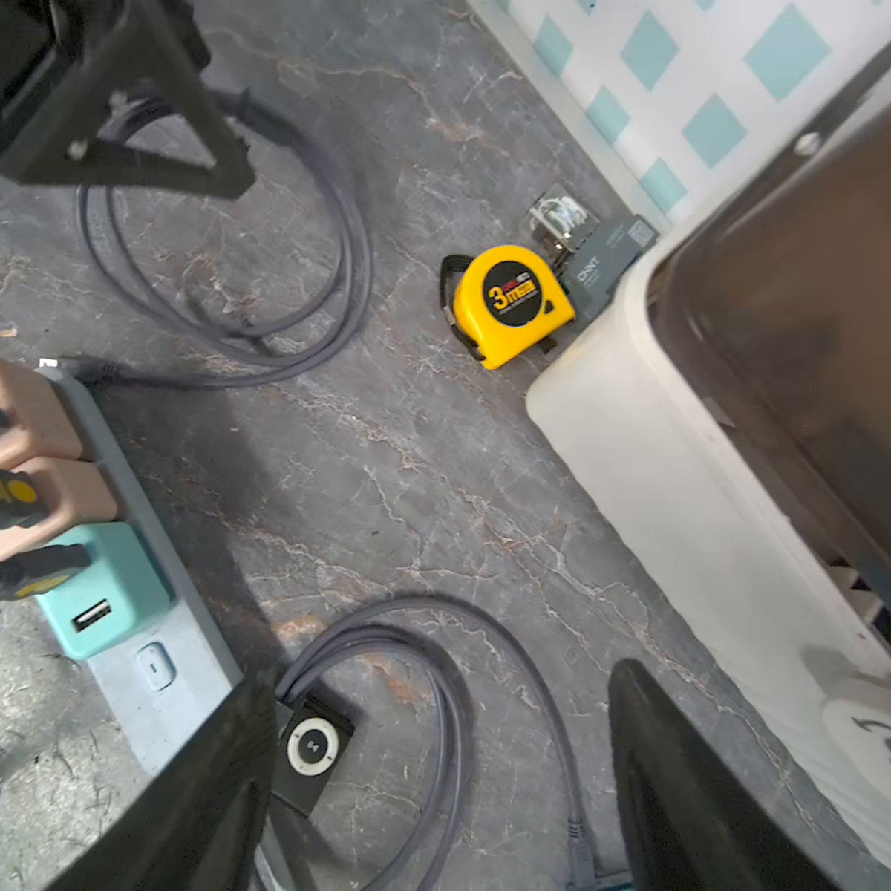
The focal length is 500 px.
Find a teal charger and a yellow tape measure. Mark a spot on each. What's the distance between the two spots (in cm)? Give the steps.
Teal charger: pixel (109, 601), depth ≈ 17.6 cm
Yellow tape measure: pixel (510, 307), depth ≈ 27.0 cm
Offset across the image ≈ 19.6 cm
Depth offset = 27.0 - 17.6 = 9.4 cm
Total distance = √(offset across the image² + depth offset²) = √(19.6² + 9.4²) = 21.7 cm
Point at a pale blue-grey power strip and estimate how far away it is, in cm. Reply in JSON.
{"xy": [183, 647], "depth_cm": 21.6}
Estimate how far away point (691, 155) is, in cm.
31.6
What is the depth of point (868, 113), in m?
0.109
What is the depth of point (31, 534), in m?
0.172
